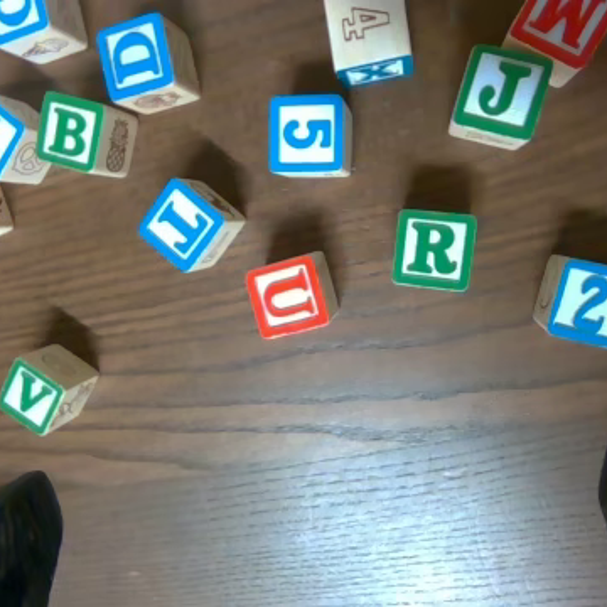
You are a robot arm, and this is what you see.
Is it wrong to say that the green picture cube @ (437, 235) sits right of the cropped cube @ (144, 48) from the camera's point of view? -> no
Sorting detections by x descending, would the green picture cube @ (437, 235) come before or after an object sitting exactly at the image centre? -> before
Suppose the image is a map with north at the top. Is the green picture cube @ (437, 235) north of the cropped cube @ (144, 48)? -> no
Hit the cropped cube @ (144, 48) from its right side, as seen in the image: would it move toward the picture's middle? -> no
